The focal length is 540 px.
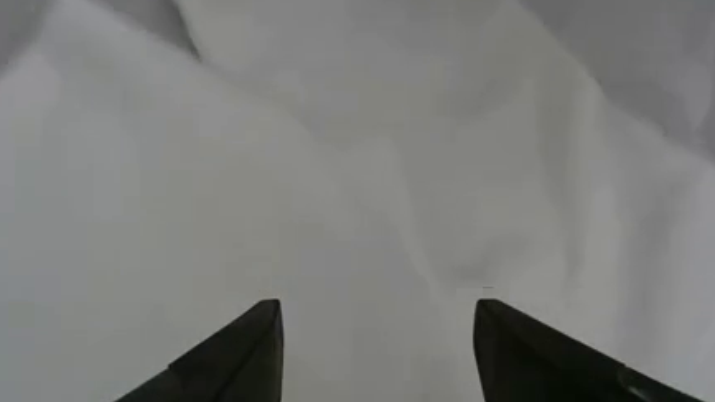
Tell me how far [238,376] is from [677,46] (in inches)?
11.69

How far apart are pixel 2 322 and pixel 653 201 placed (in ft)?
0.825

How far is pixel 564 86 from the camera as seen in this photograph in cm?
24.8

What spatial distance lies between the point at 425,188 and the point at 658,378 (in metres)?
0.116

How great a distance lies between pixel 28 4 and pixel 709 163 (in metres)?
0.294

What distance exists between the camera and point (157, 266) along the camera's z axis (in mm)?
163

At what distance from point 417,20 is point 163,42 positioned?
10.6 cm

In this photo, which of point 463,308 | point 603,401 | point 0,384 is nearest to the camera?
point 603,401

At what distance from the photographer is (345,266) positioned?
18.3cm

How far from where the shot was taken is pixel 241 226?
0.580ft

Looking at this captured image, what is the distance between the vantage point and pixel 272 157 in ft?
0.622

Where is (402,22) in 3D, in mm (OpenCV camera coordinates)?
(19, -75, 232)

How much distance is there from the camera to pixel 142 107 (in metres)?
0.181

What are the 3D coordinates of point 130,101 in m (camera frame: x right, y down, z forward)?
(-0.078, -0.034, 0.180)

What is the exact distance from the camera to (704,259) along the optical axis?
0.776 ft

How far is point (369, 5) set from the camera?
0.229 meters

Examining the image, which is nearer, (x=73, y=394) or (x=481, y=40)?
(x=73, y=394)

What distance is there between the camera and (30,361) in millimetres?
142

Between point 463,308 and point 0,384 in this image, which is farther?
point 463,308

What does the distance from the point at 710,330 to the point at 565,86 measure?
0.393 ft

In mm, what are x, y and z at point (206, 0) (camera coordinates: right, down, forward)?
(-58, -76, 205)

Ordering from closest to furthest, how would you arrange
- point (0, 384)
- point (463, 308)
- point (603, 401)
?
point (603, 401) → point (0, 384) → point (463, 308)
